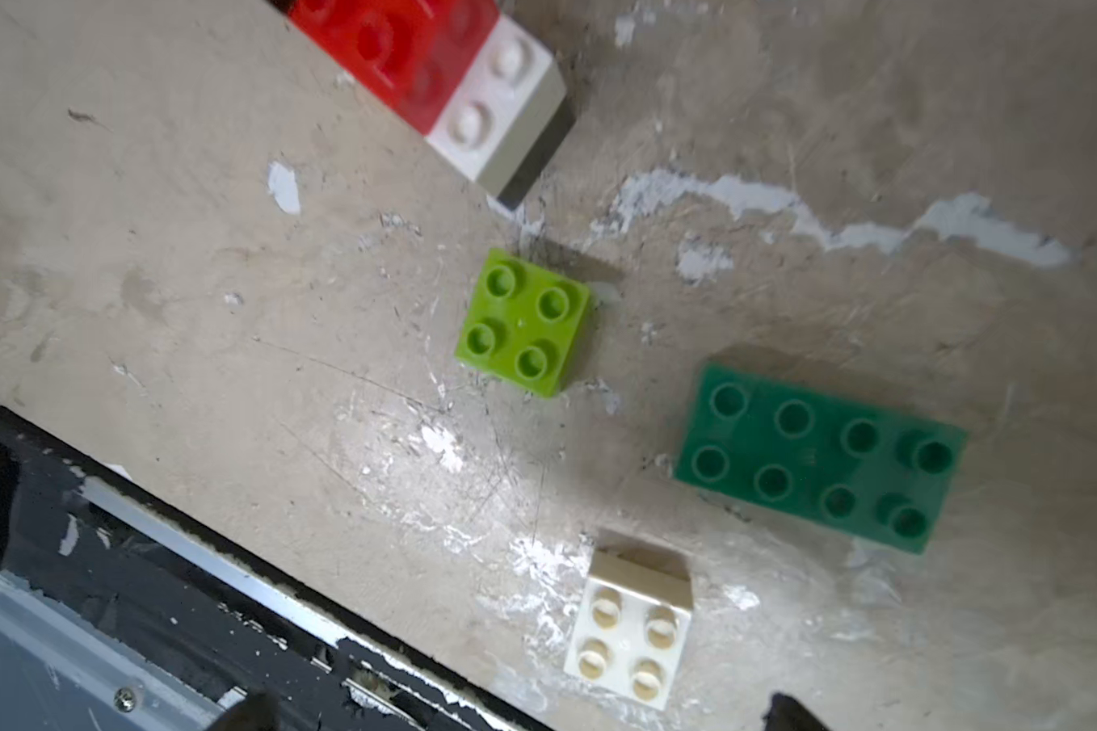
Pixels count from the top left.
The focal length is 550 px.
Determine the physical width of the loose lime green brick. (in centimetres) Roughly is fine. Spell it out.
Three centimetres
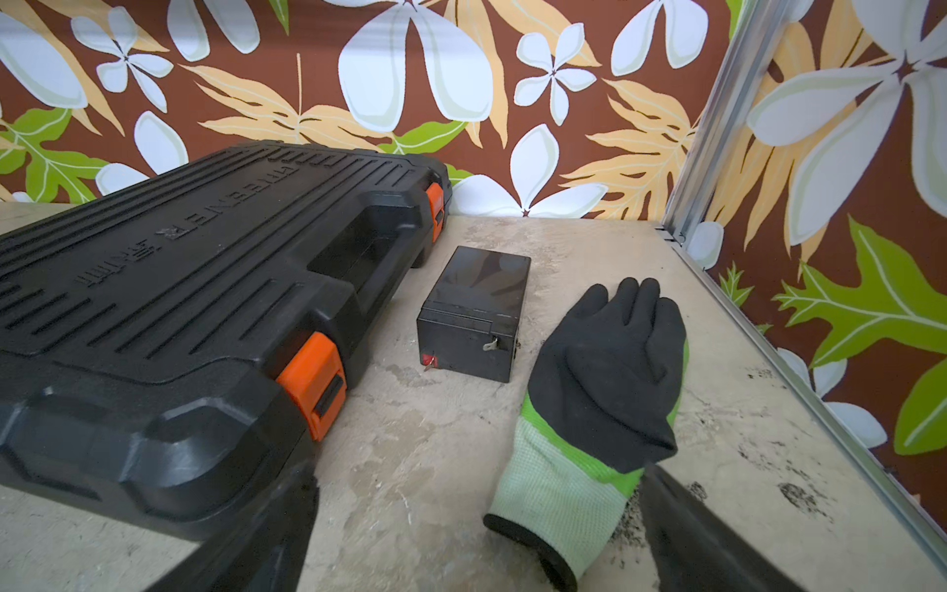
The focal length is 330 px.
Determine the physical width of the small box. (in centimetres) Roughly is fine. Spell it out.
Seven centimetres
